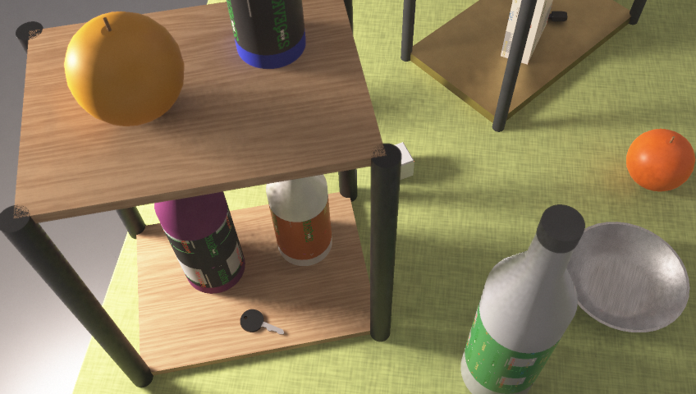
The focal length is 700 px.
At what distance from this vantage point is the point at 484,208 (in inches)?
33.39

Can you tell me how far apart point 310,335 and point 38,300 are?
101.8cm

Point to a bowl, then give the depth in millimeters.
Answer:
(628, 277), 789 millimeters

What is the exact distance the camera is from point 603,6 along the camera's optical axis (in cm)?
101.4

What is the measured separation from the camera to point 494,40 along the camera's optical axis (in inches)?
38.67

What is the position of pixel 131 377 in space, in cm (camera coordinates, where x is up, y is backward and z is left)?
(-18.3, -71.0, 21.9)

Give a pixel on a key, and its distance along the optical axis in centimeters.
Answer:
(256, 322), 76.0 centimeters

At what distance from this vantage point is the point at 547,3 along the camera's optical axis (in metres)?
0.910

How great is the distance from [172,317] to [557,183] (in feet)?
1.592

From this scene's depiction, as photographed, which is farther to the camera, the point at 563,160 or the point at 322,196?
the point at 563,160

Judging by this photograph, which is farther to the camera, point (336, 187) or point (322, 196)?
point (336, 187)

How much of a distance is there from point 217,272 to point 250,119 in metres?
0.277

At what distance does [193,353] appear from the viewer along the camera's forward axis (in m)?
0.746

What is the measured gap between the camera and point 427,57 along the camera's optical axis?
96.7 cm

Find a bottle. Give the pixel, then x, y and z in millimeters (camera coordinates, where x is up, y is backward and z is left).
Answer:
(524, 309), at (-88, -550, -139)

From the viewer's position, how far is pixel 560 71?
94.8cm

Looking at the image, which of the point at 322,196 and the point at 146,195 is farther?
the point at 322,196

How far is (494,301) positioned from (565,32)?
0.557 m

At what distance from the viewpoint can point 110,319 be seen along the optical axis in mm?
621

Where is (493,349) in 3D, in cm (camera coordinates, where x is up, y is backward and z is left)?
(-13.3, -61.3, -12.7)
